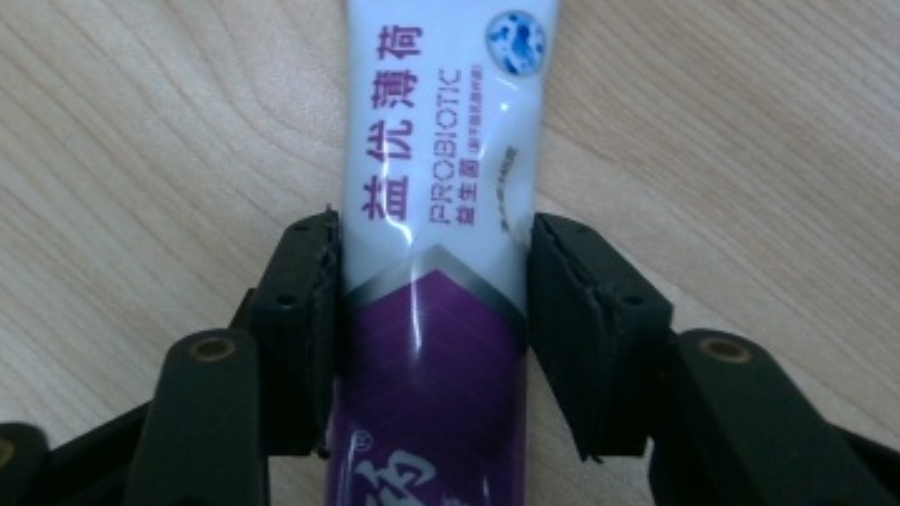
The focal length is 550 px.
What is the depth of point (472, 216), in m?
0.082
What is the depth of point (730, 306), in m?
0.111
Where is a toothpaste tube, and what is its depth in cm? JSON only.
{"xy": [452, 21], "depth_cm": 10.2}
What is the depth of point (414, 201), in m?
0.081
